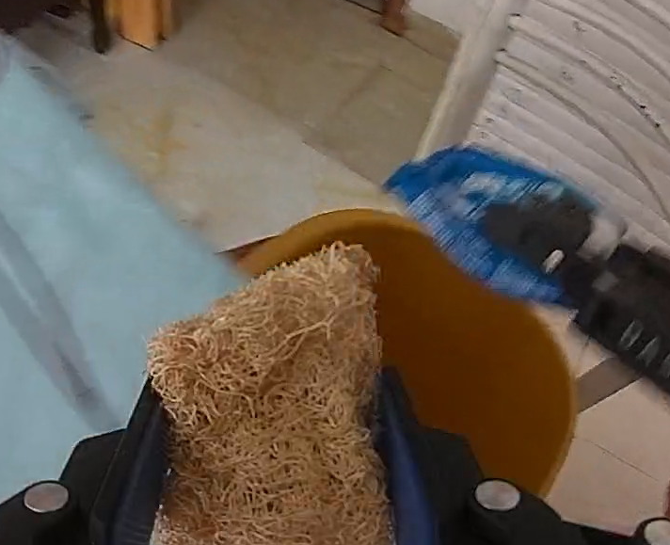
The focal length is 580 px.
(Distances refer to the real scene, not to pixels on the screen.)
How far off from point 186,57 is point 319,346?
148.3cm

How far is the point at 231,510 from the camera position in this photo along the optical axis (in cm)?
9.7

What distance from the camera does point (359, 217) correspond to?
39.3 centimetres

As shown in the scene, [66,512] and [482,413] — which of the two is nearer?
[66,512]

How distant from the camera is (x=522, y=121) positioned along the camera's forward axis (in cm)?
51.4

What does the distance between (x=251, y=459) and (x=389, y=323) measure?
0.380m

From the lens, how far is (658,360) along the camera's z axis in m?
0.148

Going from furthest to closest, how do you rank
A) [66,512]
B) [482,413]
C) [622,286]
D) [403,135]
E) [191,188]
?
[403,135] > [191,188] > [482,413] > [622,286] > [66,512]

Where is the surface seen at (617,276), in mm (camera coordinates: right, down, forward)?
(96, 2, 179)

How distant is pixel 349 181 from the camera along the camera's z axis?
128.1cm

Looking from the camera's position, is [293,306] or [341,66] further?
[341,66]

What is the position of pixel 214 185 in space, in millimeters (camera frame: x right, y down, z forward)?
(-256, -184, 1201)

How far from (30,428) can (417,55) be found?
1.630 m

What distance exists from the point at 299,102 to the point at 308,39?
288mm

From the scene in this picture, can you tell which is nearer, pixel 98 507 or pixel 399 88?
pixel 98 507

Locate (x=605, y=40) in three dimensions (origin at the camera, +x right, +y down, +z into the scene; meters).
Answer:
(0.229, -0.186, 0.414)

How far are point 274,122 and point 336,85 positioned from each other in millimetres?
231

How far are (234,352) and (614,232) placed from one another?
183 millimetres

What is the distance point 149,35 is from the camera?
4.516ft

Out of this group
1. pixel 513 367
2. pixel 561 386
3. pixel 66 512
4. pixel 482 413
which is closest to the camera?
pixel 66 512

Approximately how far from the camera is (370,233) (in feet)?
1.316

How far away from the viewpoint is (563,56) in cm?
44.9

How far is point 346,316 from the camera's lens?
104mm
